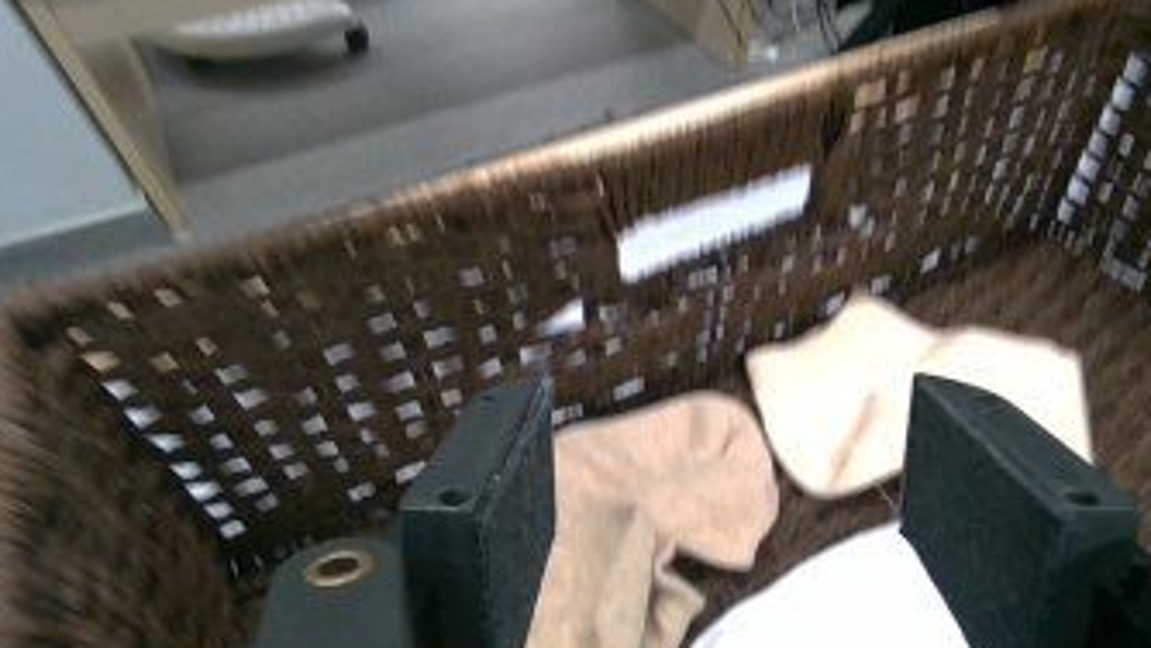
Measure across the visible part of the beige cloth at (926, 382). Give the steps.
Physical size ≈ 12.3 cm
Edge pixels: (762, 409), (1075, 358)
Size in the image = √((1075 − 762)² + (409 − 358)²) = 317 px
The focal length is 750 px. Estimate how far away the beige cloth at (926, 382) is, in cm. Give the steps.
Distance = focal length × physical size / size in the image = 750 × 12.3 / 317 = 29.1 cm
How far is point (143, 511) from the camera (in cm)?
18.3
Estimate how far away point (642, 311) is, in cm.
25.6
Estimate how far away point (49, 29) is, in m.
1.038
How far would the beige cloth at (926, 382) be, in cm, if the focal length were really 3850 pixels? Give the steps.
Distance = focal length × physical size / size in the image = 3850 × 12.3 / 317 = 149.4 cm
